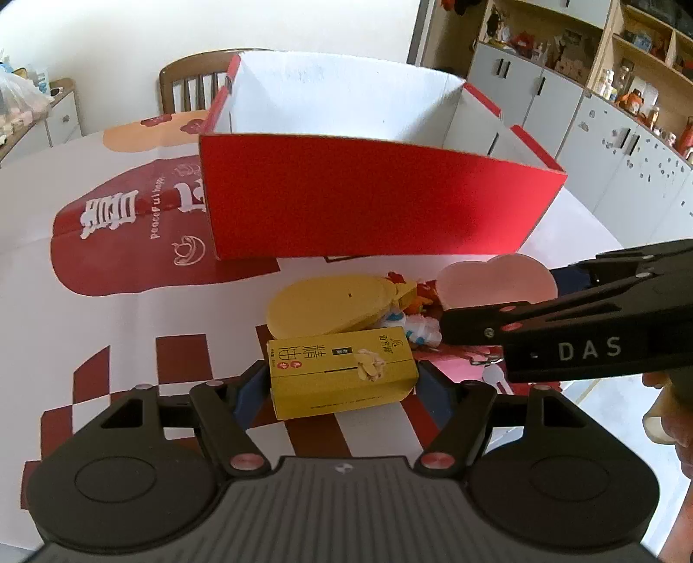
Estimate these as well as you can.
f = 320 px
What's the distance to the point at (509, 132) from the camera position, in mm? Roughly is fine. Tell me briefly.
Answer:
Somewhere near 268 millimetres.
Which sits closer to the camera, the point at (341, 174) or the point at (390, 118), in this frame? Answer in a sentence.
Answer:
The point at (341, 174) is closer.
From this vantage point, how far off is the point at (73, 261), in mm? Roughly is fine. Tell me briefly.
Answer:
Around 202 millimetres.
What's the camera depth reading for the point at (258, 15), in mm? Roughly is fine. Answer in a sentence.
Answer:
The camera is 765 millimetres from the point at (258, 15).
